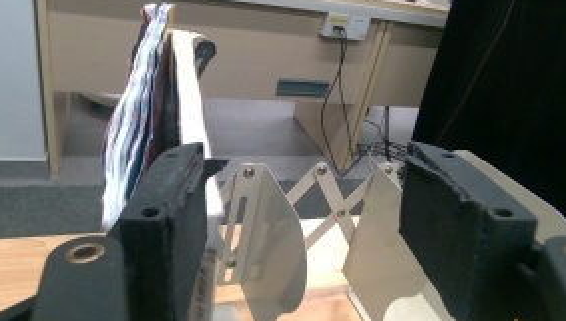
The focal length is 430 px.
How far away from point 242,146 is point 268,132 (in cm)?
21.3

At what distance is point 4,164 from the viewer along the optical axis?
1453 mm

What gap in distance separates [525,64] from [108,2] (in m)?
1.348

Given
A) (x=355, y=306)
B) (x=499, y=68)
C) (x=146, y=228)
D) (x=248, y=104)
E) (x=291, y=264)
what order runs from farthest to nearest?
(x=248, y=104)
(x=499, y=68)
(x=355, y=306)
(x=291, y=264)
(x=146, y=228)

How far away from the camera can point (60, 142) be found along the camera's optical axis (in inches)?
63.74

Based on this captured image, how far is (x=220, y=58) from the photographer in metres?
1.499

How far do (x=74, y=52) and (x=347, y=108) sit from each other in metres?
1.064

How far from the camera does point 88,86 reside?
4.625ft

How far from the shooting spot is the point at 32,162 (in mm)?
1492

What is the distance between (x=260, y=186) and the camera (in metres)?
0.359

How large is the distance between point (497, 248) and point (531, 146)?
5.530ft

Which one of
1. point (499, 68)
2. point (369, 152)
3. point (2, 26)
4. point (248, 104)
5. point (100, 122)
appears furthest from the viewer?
point (248, 104)

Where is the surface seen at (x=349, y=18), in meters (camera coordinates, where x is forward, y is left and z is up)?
(1.565, -0.239, 0.512)

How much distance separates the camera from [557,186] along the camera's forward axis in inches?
56.92

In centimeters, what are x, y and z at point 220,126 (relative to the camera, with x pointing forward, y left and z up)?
(210.7, 31.0, 16.7)

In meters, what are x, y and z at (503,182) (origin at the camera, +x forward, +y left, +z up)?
(0.384, -0.190, -0.019)

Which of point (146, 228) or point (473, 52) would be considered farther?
point (473, 52)

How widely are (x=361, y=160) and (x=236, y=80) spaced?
827mm

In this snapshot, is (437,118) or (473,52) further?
(437,118)

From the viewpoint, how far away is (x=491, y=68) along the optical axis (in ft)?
4.759

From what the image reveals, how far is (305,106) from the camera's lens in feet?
7.107

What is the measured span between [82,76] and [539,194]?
1581 millimetres
